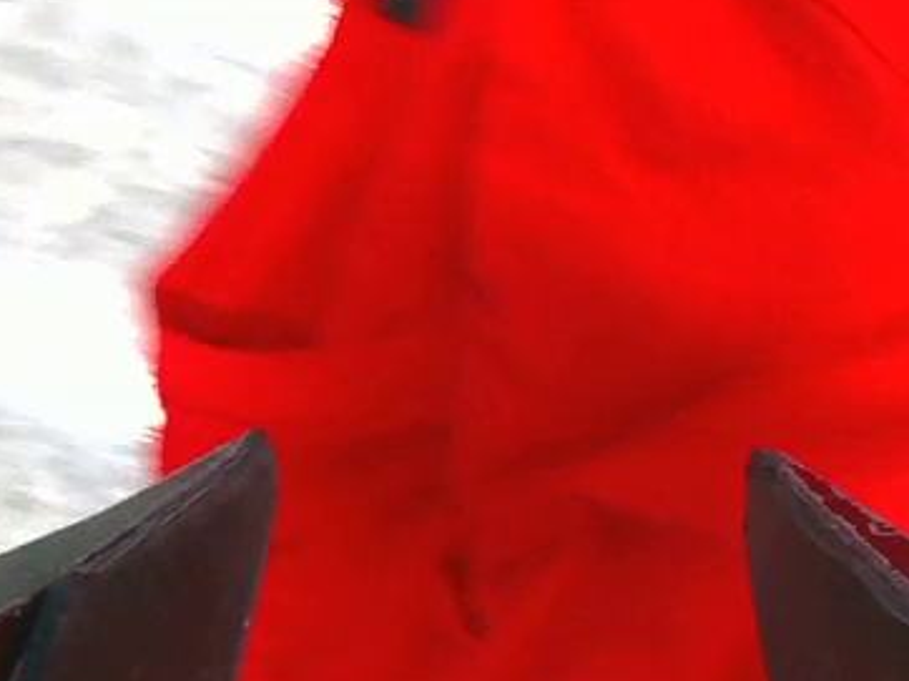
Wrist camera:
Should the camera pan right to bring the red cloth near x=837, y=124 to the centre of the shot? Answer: Yes
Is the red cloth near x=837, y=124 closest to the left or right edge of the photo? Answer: Right
